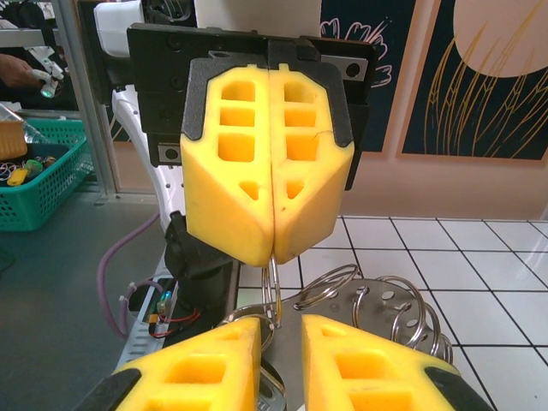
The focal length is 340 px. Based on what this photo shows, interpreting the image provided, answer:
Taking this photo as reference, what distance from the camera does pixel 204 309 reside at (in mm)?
453

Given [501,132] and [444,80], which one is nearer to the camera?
[444,80]

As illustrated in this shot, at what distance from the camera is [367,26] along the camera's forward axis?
585mm

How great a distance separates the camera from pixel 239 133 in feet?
0.318

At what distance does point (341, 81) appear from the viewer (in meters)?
0.115

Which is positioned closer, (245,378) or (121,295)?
(245,378)

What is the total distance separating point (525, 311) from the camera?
498mm

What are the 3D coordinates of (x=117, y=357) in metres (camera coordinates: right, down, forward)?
(-0.189, 0.180, 0.407)

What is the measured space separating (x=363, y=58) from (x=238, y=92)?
66 millimetres

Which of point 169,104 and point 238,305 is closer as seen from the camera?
point 169,104

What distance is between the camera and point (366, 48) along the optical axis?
14.4cm

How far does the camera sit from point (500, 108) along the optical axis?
66.6 centimetres

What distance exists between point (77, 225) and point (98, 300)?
213mm

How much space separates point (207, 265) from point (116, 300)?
183 millimetres

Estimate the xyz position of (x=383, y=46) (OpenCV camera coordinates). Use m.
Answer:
(0.197, -0.292, 0.603)

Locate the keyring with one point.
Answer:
(272,287)

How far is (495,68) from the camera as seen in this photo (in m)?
0.627

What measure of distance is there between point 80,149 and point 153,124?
65.0cm

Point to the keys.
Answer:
(377, 301)
